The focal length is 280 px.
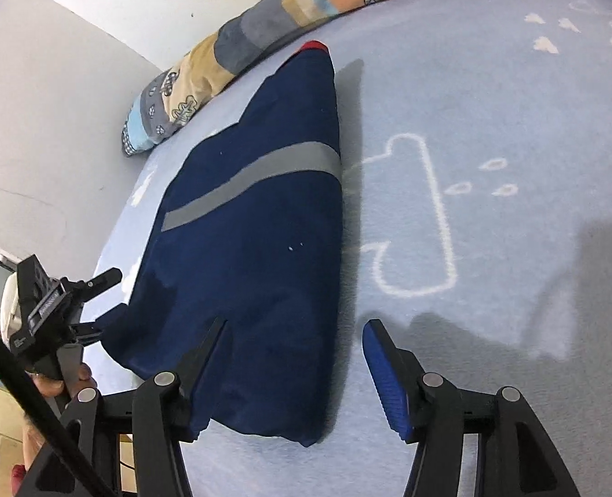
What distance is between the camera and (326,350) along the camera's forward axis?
5.87 inches

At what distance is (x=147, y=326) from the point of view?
0.24 m

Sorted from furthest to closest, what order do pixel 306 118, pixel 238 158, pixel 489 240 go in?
pixel 238 158, pixel 306 118, pixel 489 240

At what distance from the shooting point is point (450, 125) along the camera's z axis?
0.566ft

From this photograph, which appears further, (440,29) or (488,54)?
(440,29)

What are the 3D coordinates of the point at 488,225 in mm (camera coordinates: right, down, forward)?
(100, -12, 131)

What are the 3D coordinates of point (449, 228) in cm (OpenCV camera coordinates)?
(8.2, -1.2, 14.6)

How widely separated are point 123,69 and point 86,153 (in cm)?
47.9

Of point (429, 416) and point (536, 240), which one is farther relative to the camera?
point (536, 240)

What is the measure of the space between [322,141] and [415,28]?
10.01 inches

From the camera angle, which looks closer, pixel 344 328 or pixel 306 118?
pixel 344 328

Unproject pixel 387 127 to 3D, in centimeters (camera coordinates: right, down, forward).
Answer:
(6.8, -10.1, 21.2)

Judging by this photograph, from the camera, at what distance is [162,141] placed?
2.843 feet

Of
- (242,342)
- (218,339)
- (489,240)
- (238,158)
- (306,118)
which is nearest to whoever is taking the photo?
(218,339)

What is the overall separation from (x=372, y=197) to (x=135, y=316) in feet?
0.85

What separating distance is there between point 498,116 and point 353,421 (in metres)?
0.22

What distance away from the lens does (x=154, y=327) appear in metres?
0.24

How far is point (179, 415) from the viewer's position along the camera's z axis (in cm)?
6.2

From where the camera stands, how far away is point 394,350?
3.62 inches

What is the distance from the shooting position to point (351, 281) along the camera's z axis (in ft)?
0.57

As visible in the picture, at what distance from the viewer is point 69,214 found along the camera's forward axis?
712 millimetres

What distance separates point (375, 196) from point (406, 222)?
0.03 meters

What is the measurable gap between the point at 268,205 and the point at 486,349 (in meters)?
0.16
